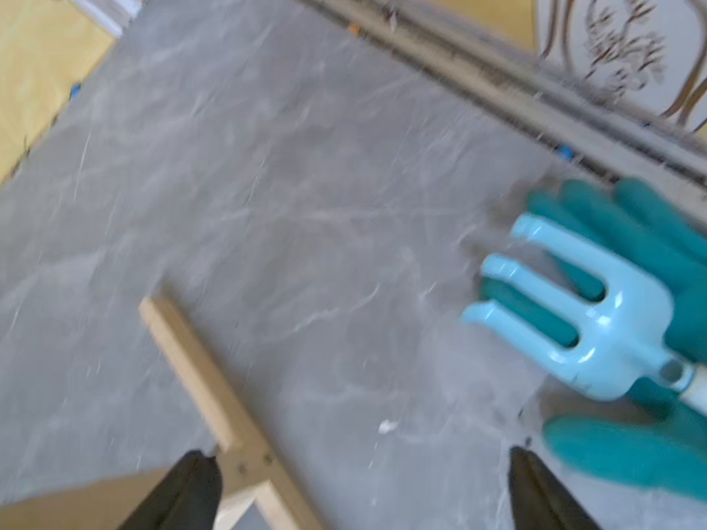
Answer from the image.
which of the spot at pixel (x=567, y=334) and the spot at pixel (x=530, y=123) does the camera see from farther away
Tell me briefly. I'd go with the spot at pixel (x=530, y=123).
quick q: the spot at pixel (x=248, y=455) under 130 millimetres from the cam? No
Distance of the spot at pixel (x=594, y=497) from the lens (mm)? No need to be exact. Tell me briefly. The spot at pixel (x=594, y=497) sits about 229 millimetres away.
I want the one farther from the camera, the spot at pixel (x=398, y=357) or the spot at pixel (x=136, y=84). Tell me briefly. The spot at pixel (x=136, y=84) is more distant.
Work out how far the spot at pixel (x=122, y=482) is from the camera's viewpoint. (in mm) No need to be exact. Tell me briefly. About 150 millimetres from the camera.
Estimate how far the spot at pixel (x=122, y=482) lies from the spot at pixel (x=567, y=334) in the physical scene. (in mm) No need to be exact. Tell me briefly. They're about 211 millimetres apart.
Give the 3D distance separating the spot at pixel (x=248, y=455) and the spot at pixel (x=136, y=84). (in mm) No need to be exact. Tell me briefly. roughly 343 millimetres
